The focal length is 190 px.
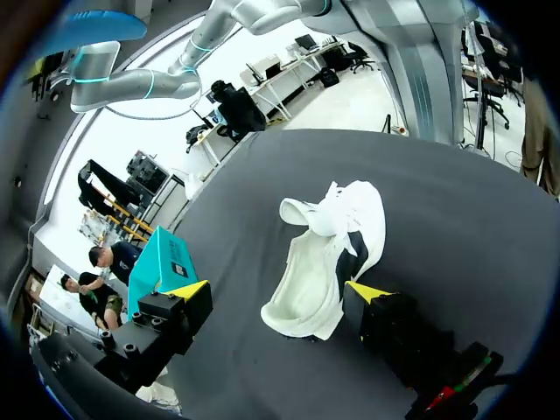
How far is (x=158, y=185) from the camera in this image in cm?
223.5

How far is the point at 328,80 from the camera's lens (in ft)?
9.178

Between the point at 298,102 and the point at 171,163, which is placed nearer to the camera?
the point at 171,163

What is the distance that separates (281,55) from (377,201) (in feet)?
14.011

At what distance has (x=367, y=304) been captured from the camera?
0.074 m

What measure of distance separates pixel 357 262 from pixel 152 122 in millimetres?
3259

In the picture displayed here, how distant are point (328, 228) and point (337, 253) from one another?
0.114ft

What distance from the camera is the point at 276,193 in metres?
0.527

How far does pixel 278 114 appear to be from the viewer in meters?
3.255

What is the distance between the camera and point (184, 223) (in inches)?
32.48

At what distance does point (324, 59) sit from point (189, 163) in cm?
373.9

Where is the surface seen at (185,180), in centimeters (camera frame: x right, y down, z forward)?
(-153.2, -55.9, 275.7)

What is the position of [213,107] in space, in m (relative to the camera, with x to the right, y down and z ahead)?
(-1.102, -1.806, 2.596)

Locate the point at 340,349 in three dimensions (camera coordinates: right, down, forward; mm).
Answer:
(96, 207, 217)

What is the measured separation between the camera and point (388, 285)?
0.770 ft

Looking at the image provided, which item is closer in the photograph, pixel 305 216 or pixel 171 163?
pixel 305 216

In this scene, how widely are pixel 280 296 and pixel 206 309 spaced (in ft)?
0.573

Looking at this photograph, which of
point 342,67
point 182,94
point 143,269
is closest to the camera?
point 182,94

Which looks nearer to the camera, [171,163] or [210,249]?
[210,249]

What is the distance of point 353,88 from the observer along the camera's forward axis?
2326 mm

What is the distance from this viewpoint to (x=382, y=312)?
61 mm

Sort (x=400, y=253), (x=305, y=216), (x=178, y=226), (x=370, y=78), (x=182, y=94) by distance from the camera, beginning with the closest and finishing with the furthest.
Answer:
(x=305, y=216) < (x=400, y=253) < (x=182, y=94) < (x=178, y=226) < (x=370, y=78)

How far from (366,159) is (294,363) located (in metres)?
0.460
